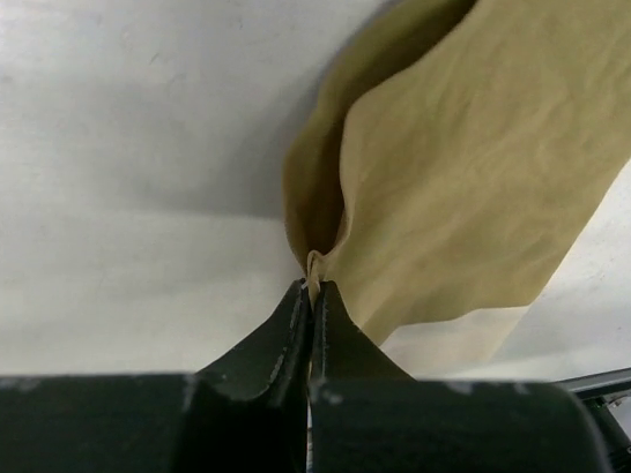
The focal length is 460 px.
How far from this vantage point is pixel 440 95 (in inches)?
5.70

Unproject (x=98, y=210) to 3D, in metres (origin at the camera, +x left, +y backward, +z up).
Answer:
(0.066, -0.141, 0.008)

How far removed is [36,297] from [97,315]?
0.02m

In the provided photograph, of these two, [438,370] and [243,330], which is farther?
[438,370]

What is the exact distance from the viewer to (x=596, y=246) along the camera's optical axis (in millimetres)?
253

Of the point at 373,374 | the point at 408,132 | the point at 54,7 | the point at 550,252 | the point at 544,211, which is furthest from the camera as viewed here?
the point at 550,252

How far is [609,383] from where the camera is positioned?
0.51 meters

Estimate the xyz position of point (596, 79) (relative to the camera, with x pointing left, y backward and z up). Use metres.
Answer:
(-0.100, -0.155, 0.056)

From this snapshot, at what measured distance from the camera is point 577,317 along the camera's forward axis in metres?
0.33

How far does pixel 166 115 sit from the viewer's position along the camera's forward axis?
0.12 metres

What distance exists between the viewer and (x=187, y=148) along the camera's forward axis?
134 mm

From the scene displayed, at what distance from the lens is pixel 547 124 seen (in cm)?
16.5

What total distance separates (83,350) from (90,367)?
0.57 inches

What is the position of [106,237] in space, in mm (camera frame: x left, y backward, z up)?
(68, -150, 0)

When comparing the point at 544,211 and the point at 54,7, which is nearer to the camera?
the point at 54,7

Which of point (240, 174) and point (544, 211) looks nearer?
point (240, 174)

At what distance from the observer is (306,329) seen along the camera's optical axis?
102 millimetres

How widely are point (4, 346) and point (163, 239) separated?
79 mm

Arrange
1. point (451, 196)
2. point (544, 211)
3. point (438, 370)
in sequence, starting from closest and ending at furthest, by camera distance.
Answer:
point (451, 196) < point (544, 211) < point (438, 370)

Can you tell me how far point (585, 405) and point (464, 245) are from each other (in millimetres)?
437

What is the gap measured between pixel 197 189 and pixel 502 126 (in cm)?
10.9

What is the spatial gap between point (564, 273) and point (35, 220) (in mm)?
270

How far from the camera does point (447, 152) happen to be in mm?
163
